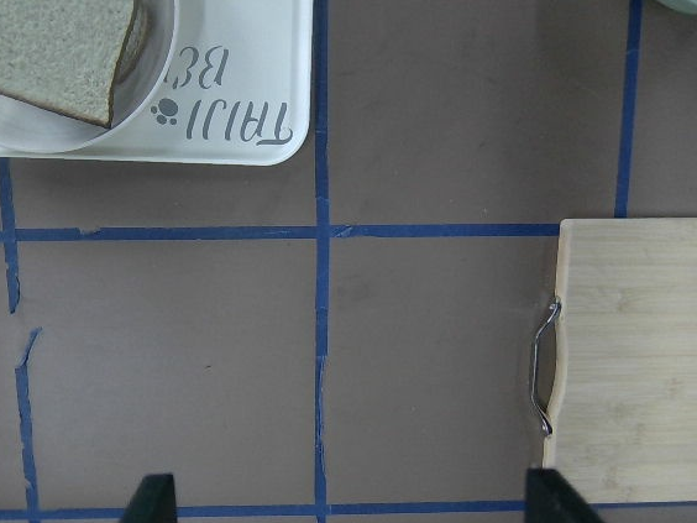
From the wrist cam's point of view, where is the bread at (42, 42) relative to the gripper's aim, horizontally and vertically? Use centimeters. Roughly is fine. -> 19 centimeters left; 19 centimeters up
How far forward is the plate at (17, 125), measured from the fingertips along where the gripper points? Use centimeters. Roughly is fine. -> 29 centimeters
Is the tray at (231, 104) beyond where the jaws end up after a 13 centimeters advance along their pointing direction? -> yes
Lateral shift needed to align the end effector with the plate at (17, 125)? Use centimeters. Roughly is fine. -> 23 centimeters left
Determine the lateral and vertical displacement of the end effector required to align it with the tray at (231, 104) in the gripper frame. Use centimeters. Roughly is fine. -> 7 centimeters left; 16 centimeters up
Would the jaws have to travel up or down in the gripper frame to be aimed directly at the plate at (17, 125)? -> up
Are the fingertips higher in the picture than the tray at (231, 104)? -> no
